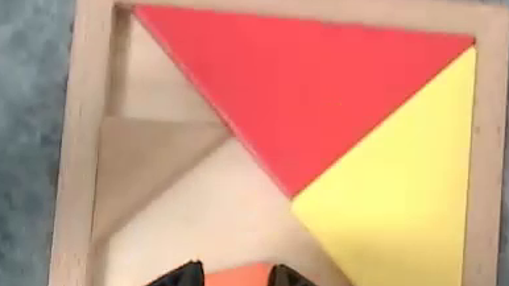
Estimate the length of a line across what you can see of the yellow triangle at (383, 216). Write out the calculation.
Real span ≈ 4.6 cm
Endpoints: (294, 211), (465, 221)
Span in pixels = sqrt((465 - 294)^2 + (221 - 211)^2) = 171 px
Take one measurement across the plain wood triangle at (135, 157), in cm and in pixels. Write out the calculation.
Real span ≈ 2.5 cm
Endpoints: (104, 119), (162, 189)
Span in pixels = sqrt((162 - 104)^2 + (189 - 119)^2) = 91 px
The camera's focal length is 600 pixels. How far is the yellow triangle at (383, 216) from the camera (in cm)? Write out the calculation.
Distance from the camera = focal length * real span / span in pixels = 600 * 4.6 / 171 = 16.1 cm
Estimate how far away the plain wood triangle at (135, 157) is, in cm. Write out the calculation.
Distance from the camera = focal length * real span / span in pixels = 600 * 2.5 / 91 = 16.5 cm
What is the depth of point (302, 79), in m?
0.17
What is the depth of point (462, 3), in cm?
17.0
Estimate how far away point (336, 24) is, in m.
0.17
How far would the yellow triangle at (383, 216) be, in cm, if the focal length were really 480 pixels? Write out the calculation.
Distance from the camera = focal length * real span / span in pixels = 480 * 4.6 / 171 = 12.9 cm
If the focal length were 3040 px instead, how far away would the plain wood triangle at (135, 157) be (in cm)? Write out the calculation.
Distance from the camera = focal length * real span / span in pixels = 3040 * 2.5 / 91 = 83.5 cm
